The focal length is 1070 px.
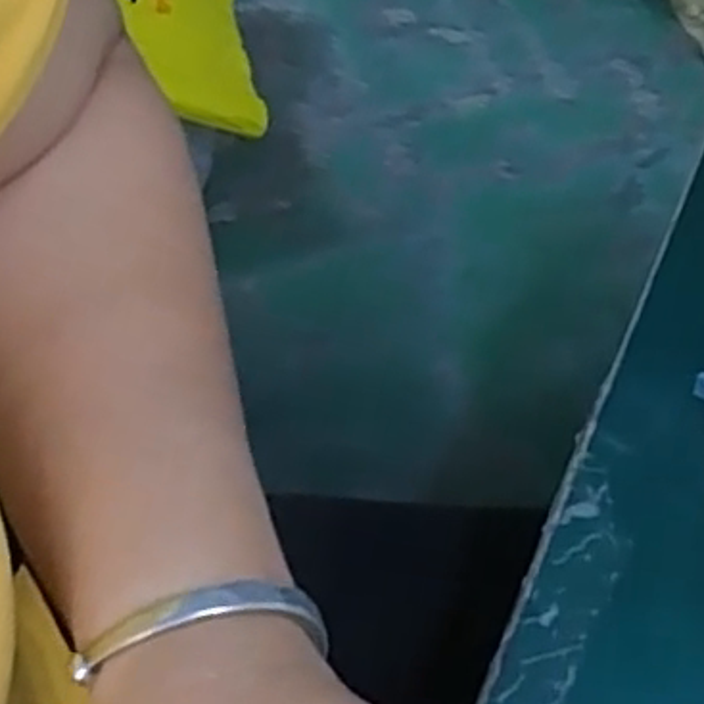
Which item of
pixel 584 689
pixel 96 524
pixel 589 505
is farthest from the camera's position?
pixel 589 505

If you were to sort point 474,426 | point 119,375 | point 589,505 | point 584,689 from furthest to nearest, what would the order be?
point 474,426 → point 589,505 → point 584,689 → point 119,375

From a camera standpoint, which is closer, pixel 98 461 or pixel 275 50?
pixel 98 461

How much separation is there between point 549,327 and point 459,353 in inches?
4.07

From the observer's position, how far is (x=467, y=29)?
158.2cm

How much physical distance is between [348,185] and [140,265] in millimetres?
1177

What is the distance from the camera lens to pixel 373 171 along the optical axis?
1440mm

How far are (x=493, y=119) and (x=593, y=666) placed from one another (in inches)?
49.47

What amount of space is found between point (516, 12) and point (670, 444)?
55.36 inches

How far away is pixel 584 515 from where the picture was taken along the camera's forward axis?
0.322m

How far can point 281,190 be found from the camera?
4.637ft

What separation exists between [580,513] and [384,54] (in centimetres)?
130.5

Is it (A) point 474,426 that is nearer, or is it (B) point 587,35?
(A) point 474,426

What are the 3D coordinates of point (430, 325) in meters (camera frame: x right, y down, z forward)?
(0.092, -0.031, 1.210)

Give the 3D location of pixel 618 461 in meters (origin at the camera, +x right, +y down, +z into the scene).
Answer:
(0.085, 0.035, 0.334)

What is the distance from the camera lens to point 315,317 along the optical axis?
1257mm

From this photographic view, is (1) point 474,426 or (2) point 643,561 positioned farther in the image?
(1) point 474,426

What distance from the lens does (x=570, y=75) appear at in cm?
150.5

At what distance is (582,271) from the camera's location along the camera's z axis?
3.919 feet

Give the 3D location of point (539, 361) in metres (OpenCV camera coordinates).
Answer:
(0.202, 0.010, 1.124)

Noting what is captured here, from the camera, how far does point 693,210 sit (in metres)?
0.397

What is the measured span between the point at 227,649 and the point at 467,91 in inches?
54.27

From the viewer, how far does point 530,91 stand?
1500 millimetres
